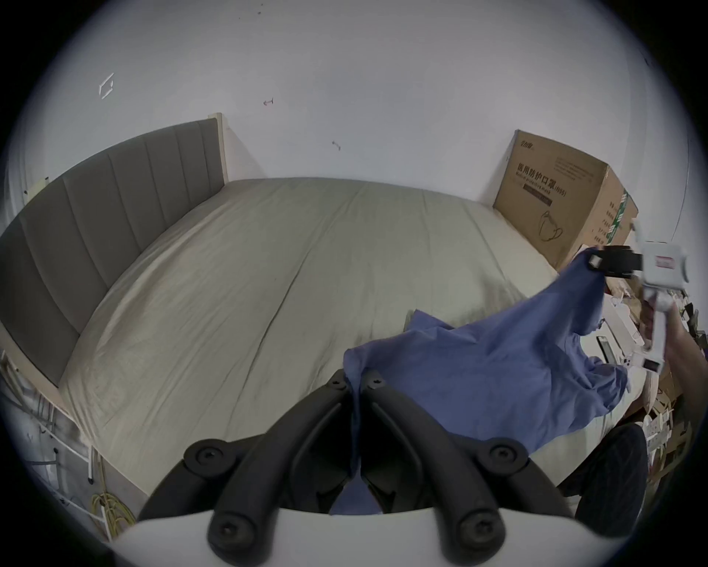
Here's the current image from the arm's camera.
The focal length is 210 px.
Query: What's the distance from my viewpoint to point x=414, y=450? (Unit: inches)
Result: 2.0 inches.
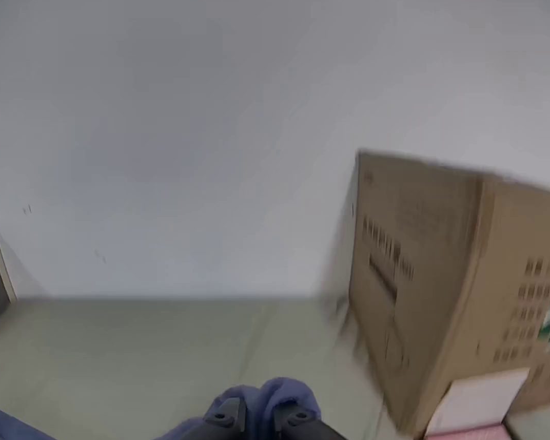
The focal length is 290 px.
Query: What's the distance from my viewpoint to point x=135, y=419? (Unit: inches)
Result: 18.1 inches.
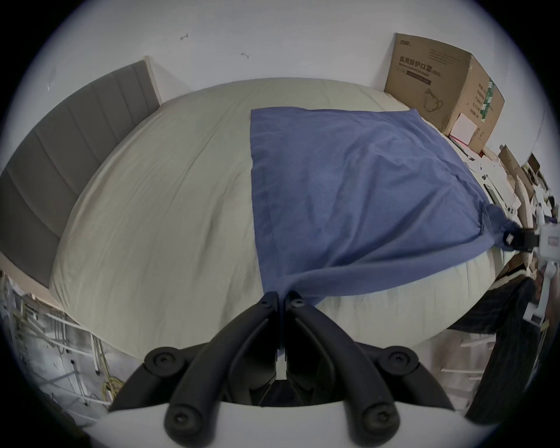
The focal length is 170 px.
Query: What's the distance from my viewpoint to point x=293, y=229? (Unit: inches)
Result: 7.4 inches.
